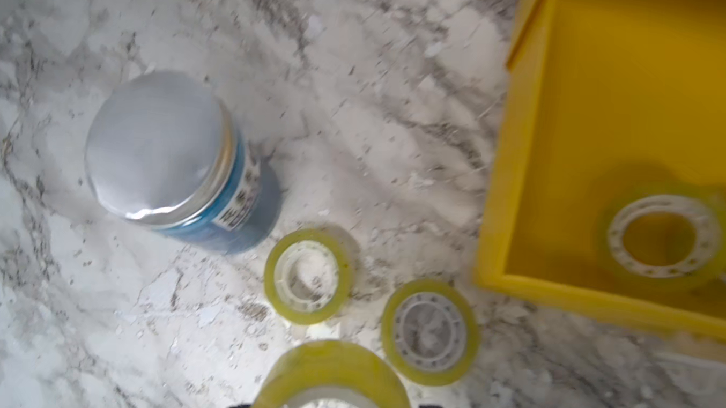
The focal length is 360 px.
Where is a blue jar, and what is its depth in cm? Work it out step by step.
Pixel: (177, 173)
Edge pixels: (159, 232), (214, 97)
Size in the image = √((214 − 159)² + (232 − 97)²) = 146 px
Actual size ≈ 5.5 cm
Depth = focal length × actual size / size in the image = 360 × 5.5 / 146 = 13.6 cm
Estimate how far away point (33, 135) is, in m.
0.259
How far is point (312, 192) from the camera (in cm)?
21.9
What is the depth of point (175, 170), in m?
0.141
